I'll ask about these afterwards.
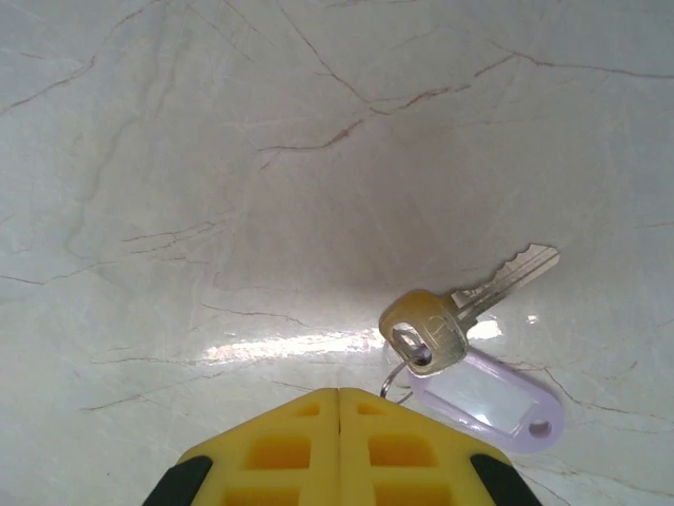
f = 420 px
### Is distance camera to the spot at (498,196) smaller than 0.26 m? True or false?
True

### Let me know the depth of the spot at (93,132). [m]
0.120 m

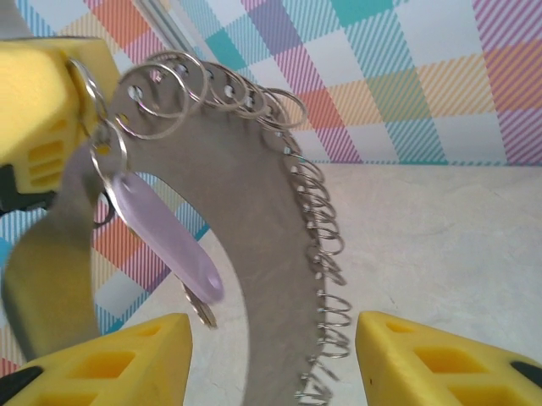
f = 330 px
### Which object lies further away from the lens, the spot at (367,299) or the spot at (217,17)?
The spot at (217,17)

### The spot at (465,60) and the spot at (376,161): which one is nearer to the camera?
The spot at (465,60)

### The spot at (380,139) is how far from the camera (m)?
0.618 m

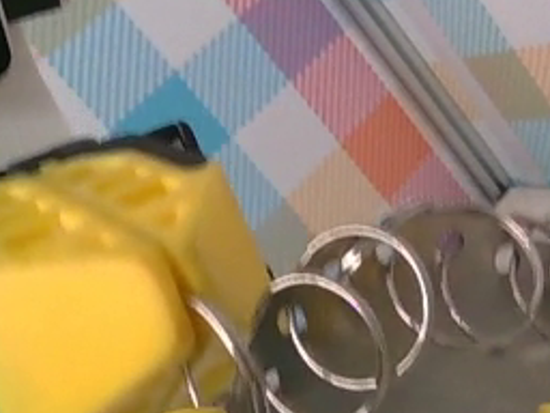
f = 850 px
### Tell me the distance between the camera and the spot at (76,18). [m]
0.801 m

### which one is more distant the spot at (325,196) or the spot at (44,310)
The spot at (325,196)

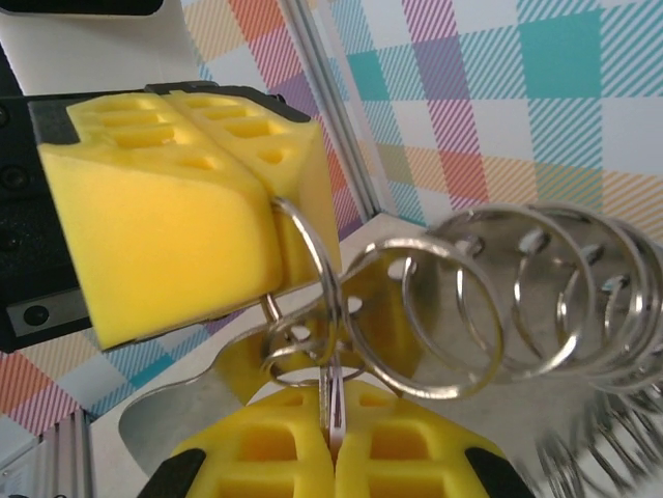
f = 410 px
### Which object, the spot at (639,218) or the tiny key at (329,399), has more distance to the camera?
The spot at (639,218)

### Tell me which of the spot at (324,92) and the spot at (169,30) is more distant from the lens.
The spot at (324,92)

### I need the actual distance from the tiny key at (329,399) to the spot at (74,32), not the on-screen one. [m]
0.109 m

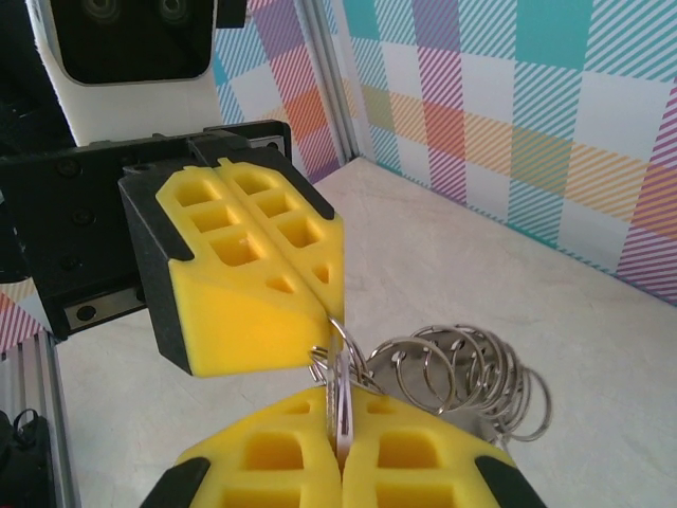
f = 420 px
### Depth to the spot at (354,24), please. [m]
0.732 m

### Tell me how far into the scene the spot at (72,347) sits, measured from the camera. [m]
0.719 m

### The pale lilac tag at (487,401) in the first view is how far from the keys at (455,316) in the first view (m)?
0.029 m

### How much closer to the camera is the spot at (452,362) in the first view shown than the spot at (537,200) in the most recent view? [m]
0.490 m

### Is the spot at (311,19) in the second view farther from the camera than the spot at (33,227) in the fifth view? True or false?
True

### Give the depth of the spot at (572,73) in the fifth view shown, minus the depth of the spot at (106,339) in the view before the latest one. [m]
0.403 m

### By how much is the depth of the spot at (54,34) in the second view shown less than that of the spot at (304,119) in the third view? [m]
0.249 m

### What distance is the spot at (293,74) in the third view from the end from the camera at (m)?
0.892 m

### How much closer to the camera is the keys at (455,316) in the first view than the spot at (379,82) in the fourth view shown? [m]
0.594 m

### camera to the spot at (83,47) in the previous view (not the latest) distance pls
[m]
0.105 m

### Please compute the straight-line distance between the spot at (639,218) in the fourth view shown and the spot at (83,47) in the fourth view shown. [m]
0.567 m

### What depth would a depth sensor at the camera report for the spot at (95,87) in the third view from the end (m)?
0.812 m

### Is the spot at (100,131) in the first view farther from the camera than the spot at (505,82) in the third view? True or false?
False

